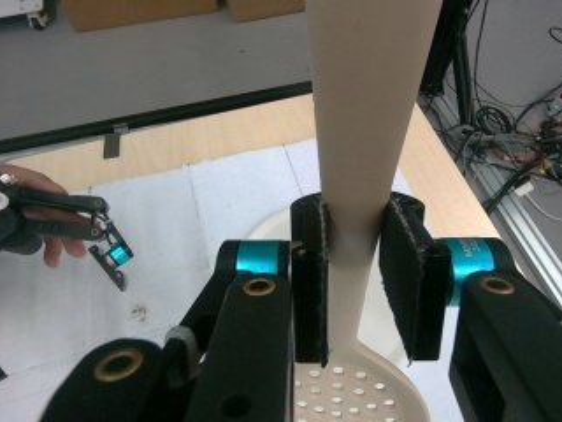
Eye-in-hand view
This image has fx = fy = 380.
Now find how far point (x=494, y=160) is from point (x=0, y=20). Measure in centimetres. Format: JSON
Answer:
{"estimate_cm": 211.7}
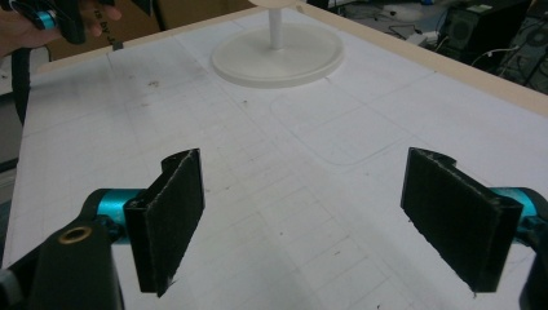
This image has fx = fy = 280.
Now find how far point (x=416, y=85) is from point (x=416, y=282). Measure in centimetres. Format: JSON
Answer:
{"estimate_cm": 25.6}
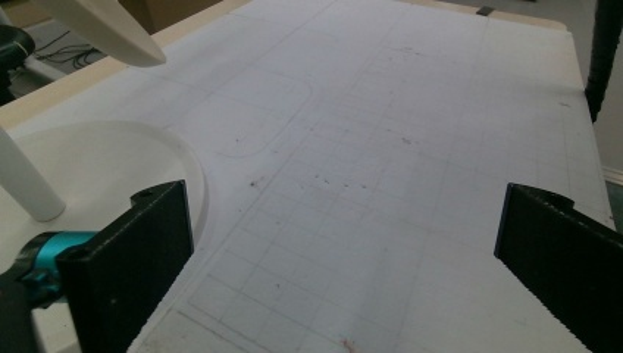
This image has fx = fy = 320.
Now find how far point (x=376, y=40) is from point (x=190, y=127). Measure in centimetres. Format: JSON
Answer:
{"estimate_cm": 30.7}
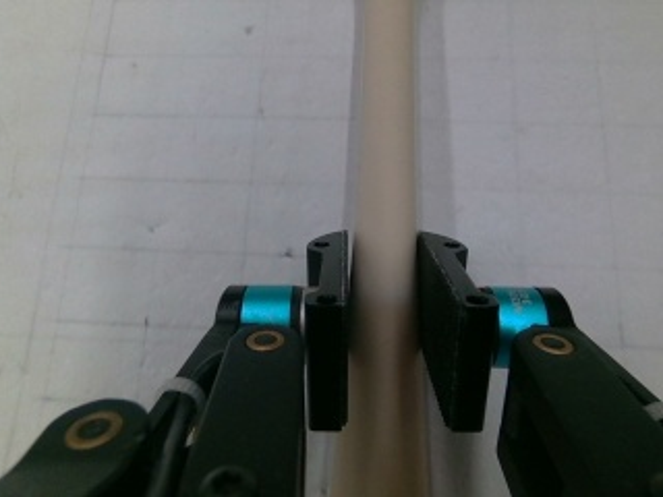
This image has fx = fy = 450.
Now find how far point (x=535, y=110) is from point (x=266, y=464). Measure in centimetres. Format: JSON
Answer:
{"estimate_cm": 11.7}
